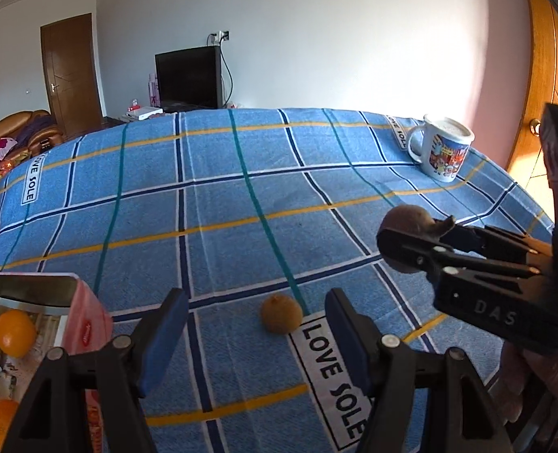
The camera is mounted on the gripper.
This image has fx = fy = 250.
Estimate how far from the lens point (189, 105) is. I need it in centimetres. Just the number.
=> 155.0
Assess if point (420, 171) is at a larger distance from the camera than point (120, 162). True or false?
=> true
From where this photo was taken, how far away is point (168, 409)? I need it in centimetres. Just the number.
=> 10.1
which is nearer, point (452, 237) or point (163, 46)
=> point (452, 237)
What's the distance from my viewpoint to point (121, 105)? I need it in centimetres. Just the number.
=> 261.9
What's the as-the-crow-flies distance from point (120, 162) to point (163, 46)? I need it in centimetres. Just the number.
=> 220.2
